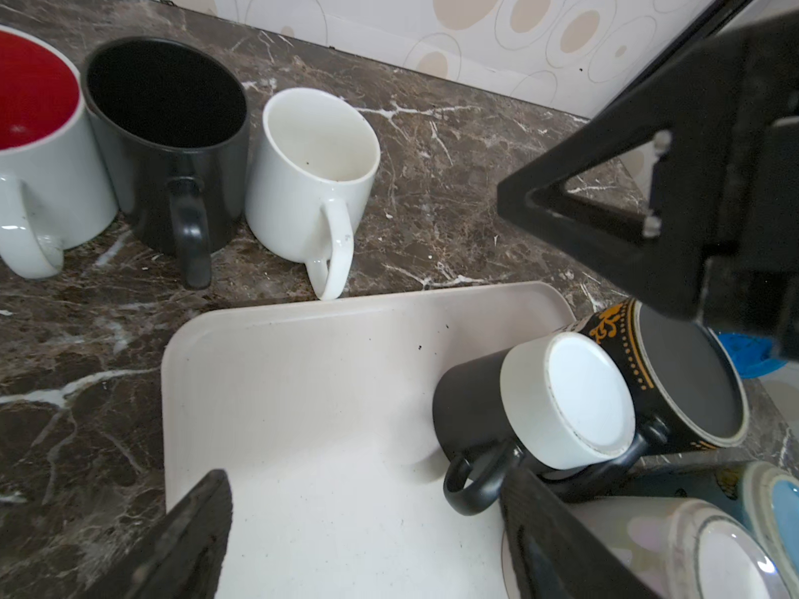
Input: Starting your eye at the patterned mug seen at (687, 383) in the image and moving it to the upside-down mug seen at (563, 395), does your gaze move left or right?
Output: left
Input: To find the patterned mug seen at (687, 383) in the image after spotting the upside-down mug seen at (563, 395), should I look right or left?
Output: right
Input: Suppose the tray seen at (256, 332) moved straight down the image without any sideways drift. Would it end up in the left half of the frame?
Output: yes
